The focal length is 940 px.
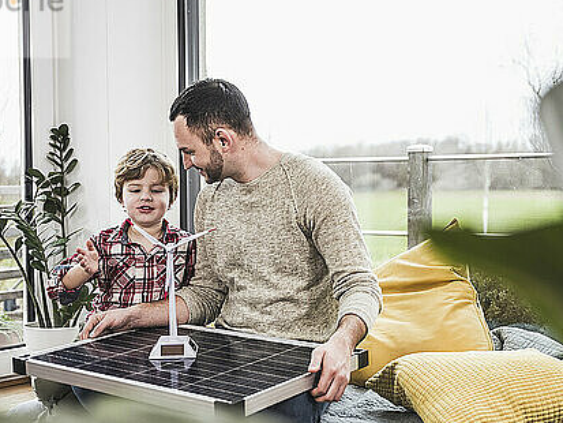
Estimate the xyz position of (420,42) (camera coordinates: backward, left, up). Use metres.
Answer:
(-3.55, -0.52, 0.63)

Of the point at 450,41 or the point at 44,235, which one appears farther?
the point at 44,235

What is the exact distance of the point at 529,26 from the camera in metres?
3.28

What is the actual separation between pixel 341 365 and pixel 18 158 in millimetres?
2650

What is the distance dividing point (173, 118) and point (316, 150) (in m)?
1.42

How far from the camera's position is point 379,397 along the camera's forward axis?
2.54m

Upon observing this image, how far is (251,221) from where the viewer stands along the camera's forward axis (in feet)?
8.12

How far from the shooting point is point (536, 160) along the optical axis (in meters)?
3.30

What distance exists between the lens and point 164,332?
2435 mm

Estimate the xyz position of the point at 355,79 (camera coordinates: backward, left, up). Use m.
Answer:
(-3.73, -0.29, 0.52)

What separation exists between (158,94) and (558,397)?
2614 millimetres

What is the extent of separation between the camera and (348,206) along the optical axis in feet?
7.71

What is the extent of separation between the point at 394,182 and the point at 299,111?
53 centimetres

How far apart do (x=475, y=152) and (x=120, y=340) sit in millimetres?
1642

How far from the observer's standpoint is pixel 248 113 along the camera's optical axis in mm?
2486

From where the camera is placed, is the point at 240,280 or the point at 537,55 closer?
the point at 240,280

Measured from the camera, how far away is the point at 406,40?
359 centimetres

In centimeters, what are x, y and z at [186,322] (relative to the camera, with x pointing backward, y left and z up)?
(-256, 26, -30)

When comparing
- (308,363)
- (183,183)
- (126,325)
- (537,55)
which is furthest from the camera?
(183,183)

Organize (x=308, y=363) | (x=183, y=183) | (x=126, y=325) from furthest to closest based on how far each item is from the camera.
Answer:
(x=183, y=183) > (x=126, y=325) > (x=308, y=363)

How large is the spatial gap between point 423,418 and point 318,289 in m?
0.45

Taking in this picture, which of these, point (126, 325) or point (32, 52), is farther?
point (32, 52)

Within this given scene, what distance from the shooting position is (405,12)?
11.8 ft
